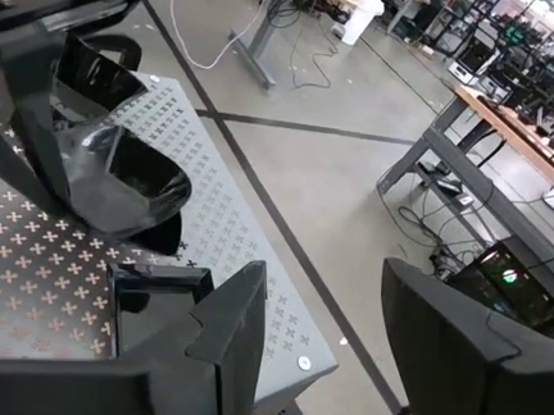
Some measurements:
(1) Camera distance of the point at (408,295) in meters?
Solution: 0.09 metres, roughly.
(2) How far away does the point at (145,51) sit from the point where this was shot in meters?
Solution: Around 2.53 metres.
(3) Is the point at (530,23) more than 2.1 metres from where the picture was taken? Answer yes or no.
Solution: yes
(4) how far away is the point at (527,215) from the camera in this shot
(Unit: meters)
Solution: 2.16 metres or so.
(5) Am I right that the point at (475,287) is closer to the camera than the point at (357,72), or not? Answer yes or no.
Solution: yes
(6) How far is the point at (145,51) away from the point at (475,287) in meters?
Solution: Straight line: 2.33 metres.
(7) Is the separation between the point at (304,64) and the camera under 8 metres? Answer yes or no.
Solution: yes
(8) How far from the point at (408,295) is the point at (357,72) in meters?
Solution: Estimated: 4.68 metres.
